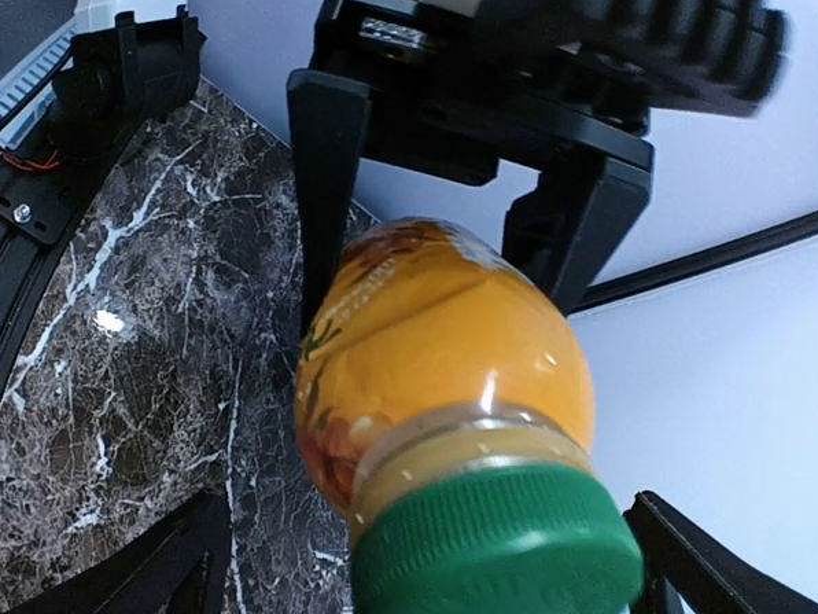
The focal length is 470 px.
1. Considering only the short squat orange bottle seen at x=446, y=401 and the dark green cap seen at x=526, y=539, is the dark green cap seen at x=526, y=539 in the background or the foreground?
the foreground
2. Which of the short squat orange bottle seen at x=446, y=401 or the dark green cap seen at x=526, y=539 could the wrist camera touch with a shorter straight move?
the dark green cap
